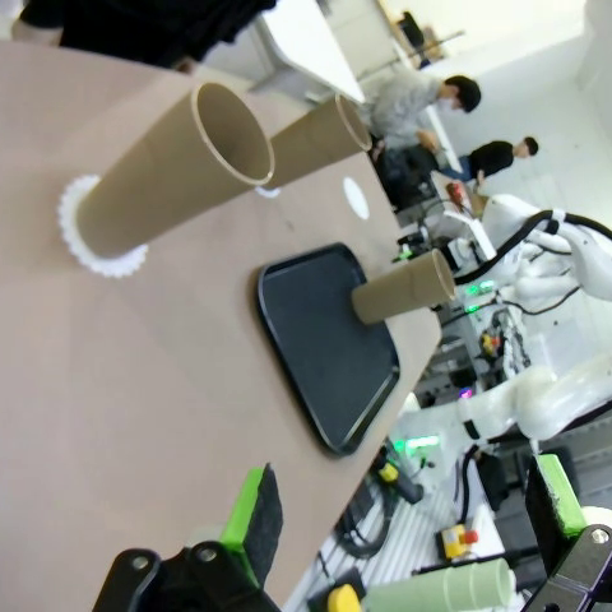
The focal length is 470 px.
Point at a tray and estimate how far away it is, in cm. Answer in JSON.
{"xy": [324, 351], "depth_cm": 63.2}
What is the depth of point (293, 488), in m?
0.47
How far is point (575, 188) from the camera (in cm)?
469.9
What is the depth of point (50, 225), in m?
0.30
